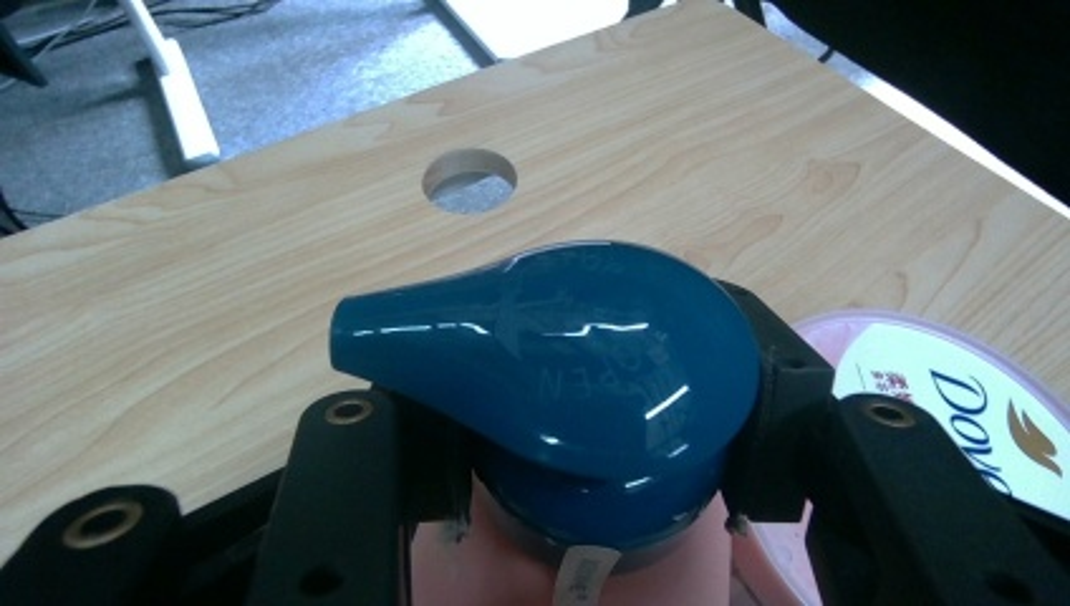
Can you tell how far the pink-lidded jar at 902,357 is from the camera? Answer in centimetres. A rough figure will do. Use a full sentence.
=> The camera sees the pink-lidded jar at 902,357 at a depth of 15 centimetres.
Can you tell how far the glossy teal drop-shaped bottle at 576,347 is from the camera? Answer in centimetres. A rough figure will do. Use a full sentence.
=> The camera sees the glossy teal drop-shaped bottle at 576,347 at a depth of 7 centimetres.
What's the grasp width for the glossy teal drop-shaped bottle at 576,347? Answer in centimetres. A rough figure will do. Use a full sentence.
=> The glossy teal drop-shaped bottle at 576,347 is approximately 5 centimetres in width.
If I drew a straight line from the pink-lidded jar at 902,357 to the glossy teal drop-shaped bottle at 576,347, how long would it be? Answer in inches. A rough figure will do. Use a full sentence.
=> The distance from the pink-lidded jar at 902,357 to the glossy teal drop-shaped bottle at 576,347 is 5 inches.
